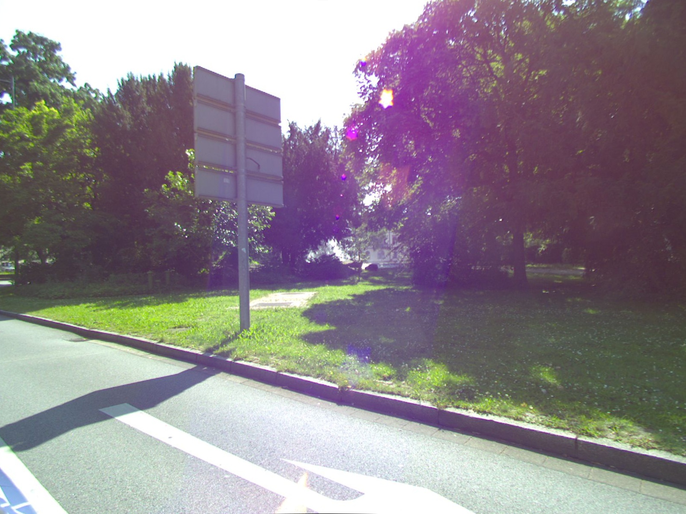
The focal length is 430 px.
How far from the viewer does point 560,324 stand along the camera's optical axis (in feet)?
25.3

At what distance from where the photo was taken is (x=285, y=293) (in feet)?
55.9

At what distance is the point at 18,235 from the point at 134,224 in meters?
5.64

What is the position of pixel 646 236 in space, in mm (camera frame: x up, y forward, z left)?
(496, 11121, -7645)

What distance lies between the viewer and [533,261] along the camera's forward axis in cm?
4208

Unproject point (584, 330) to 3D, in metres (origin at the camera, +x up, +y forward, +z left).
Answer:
(-1.16, 7.14, -3.91)

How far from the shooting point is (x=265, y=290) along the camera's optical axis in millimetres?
18585

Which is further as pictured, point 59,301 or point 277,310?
point 59,301

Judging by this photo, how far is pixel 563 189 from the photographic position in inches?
366

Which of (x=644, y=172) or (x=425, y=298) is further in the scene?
(x=425, y=298)

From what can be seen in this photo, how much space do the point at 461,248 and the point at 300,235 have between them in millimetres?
12735

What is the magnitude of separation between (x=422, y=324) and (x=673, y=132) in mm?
6164

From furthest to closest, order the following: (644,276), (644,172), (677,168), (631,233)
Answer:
(631,233)
(644,276)
(644,172)
(677,168)

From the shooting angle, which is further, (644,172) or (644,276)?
(644,276)

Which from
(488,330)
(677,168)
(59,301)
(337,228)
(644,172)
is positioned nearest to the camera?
(488,330)

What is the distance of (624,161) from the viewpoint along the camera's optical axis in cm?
1001

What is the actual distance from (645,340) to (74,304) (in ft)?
51.6

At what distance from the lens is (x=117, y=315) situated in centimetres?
1103

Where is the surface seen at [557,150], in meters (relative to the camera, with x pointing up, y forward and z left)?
(2.36, 9.97, -4.87)

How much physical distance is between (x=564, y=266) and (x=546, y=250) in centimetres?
362

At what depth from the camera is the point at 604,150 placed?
10.1 metres

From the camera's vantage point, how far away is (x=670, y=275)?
34.5 feet

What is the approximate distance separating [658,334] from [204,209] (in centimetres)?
1773
